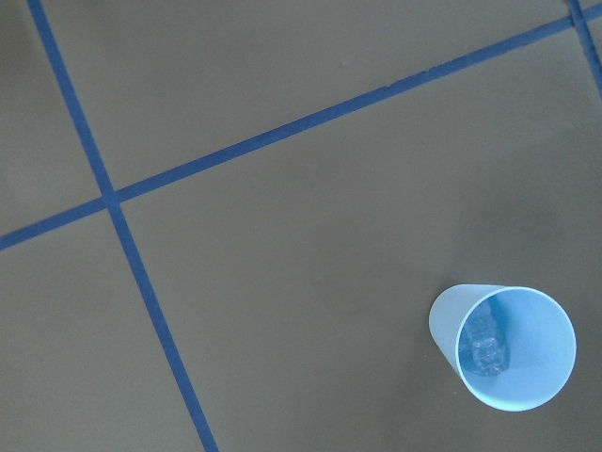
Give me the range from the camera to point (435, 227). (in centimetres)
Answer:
35.3 cm.
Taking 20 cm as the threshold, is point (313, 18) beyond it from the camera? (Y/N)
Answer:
Y.
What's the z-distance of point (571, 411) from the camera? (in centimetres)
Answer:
36.2 cm.
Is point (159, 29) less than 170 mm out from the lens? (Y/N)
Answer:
N.
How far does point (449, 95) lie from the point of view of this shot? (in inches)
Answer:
13.8 in.
